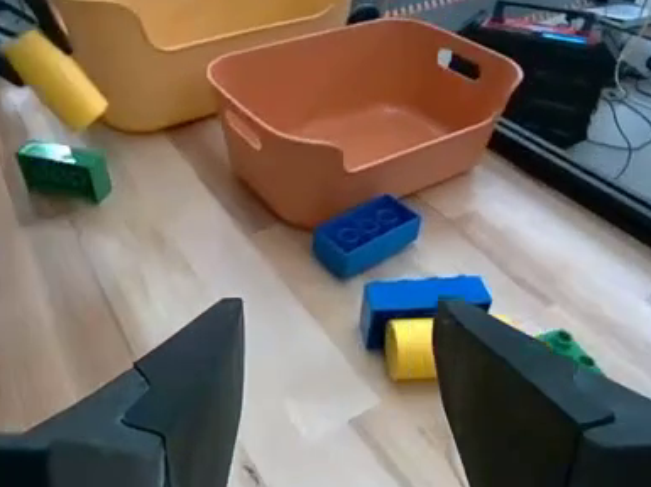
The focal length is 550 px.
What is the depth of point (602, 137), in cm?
215.5
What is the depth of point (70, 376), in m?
0.28
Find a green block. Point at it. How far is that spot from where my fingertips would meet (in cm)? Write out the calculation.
Where the fingertips would meet: pixel (335, 324), depth: about 10.9 cm
Green block: pixel (63, 169), depth: about 38.8 cm
Forward = object depth - fingertip depth = 38.8 - 10.9 = 27.9 cm
Right of the fingertips: about -16.6 cm
Down from the fingertips: about -6.2 cm
Total distance = sqrt(forward^2 + right^2 + down^2) = sqrt(27.9^2 + (-16.6)^2 + (-6.2)^2) = 33.1 cm
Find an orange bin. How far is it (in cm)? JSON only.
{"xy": [355, 124], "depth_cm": 48.2}
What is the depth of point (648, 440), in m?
0.06
